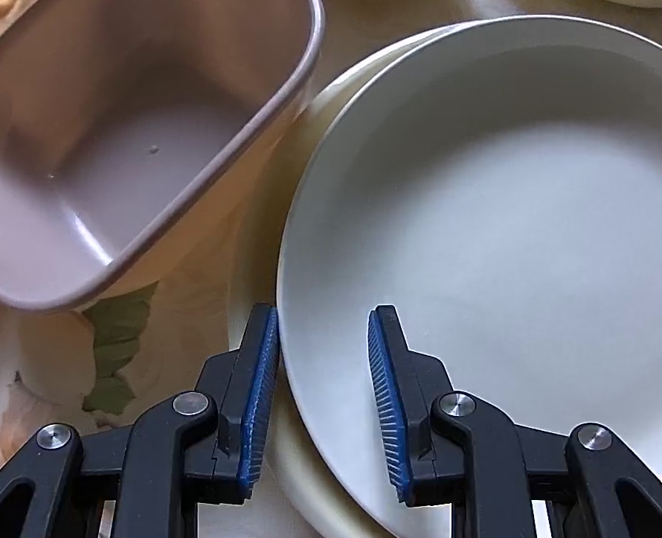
Point to a large white plate.

column 541, row 224

Point to a cream plate, then give the depth in cm.

column 325, row 499, 10 cm

